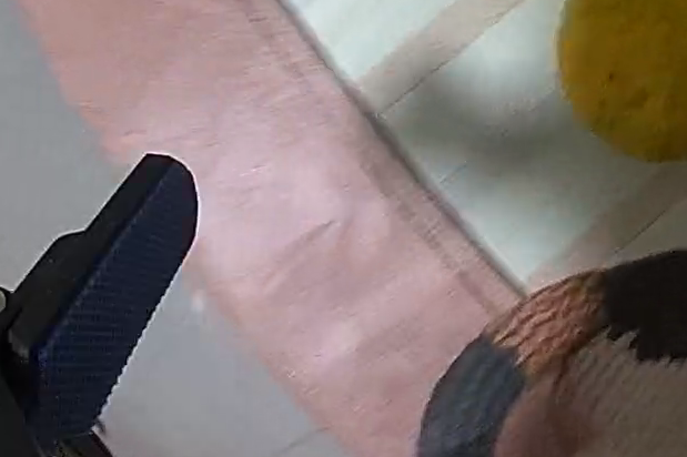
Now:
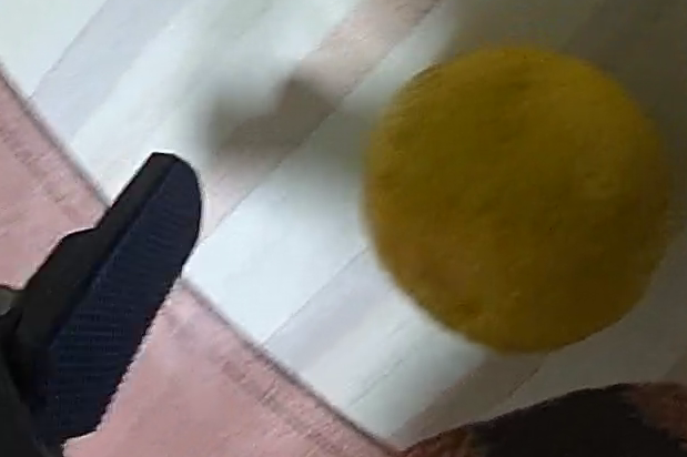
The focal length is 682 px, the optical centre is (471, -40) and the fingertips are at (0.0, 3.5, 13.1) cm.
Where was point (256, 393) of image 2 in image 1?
[421, 231]
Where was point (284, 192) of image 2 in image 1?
[477, 58]
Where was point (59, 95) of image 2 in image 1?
out of view
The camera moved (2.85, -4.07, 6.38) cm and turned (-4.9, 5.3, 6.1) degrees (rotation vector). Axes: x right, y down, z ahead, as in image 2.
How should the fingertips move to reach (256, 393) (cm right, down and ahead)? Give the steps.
Match in image 1: (421, 231)
Lens distortion: too large to triangulate
Depth by eye ≈ 14.3 cm
Right of the camera ≈ -5.5 cm
Down from the camera ≈ 11.1 cm
From the fingertips = (right, down, depth) - fingertips = (-5.5, 11.1, 14.3) - (0.0, 3.5, 13.1) = (-5.5, 7.6, 1.2) cm
Would closing now pinch that exact spot? no
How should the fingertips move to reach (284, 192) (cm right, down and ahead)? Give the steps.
Match in image 1: (477, 58)
Lens distortion: too large to triangulate
Depth by eye ≈ 14.8 cm
Right of the camera ≈ -4.4 cm
Down from the camera ≈ 5.4 cm
From the fingertips = (right, down, depth) - fingertips = (-4.4, 5.4, 14.8) - (0.0, 3.5, 13.1) = (-4.4, 1.9, 1.7) cm
Would closing now pinch that exact spot? no
